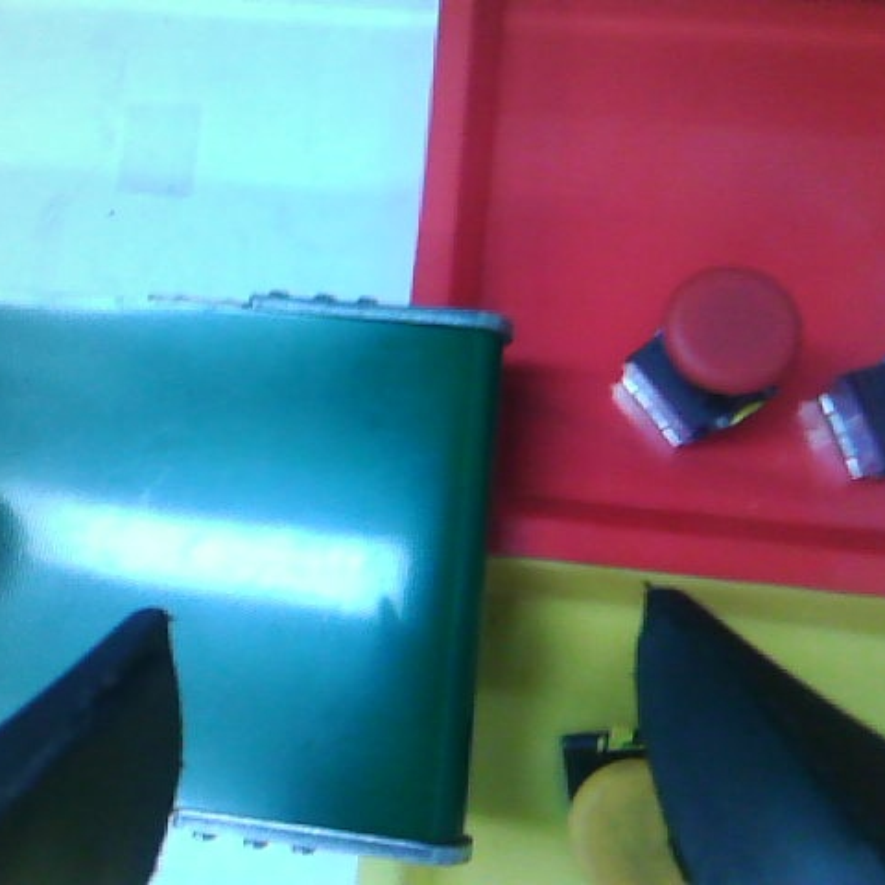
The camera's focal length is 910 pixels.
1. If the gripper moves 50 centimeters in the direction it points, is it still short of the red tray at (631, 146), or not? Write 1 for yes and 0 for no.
0
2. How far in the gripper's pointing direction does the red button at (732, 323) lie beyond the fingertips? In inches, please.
6.1 inches
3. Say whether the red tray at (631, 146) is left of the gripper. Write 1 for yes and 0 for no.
0
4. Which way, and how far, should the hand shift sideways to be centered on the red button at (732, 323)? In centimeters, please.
9.1 centimeters to the right
